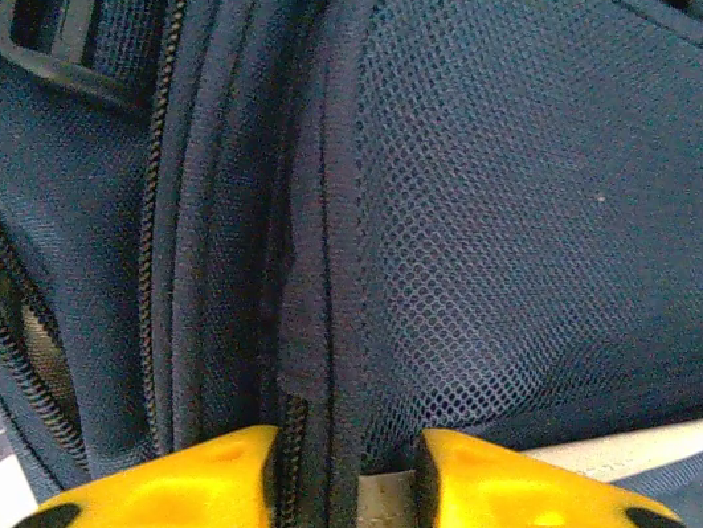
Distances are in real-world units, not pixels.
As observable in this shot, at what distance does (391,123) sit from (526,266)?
1.86 inches

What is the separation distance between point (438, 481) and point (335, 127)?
57 millimetres

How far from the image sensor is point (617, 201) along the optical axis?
5.28 inches

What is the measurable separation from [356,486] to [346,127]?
61 millimetres

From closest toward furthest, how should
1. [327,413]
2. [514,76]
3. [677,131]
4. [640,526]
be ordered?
[640,526] < [327,413] < [514,76] < [677,131]

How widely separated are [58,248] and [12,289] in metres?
0.017

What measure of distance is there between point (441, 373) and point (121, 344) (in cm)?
6.3

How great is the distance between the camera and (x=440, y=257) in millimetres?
102

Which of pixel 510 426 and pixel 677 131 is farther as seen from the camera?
pixel 677 131

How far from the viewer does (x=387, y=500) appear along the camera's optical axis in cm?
9.4

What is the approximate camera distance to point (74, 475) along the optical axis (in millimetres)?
109

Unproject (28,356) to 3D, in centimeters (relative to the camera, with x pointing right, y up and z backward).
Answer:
(-6.6, -1.9, -10.5)

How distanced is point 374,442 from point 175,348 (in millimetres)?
40

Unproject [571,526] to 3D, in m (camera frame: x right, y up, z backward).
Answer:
(0.026, -0.031, -0.062)

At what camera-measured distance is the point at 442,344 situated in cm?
10.5

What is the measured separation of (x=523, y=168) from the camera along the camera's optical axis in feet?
0.372

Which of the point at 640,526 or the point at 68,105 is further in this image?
the point at 68,105

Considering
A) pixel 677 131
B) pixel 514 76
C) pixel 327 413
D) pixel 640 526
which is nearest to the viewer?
pixel 640 526

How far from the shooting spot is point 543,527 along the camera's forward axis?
6.1 cm

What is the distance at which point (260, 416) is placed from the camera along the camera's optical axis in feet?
0.328

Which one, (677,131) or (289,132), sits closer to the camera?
(289,132)

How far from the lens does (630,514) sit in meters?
0.063

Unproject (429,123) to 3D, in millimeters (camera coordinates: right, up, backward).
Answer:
(15, 26, -98)
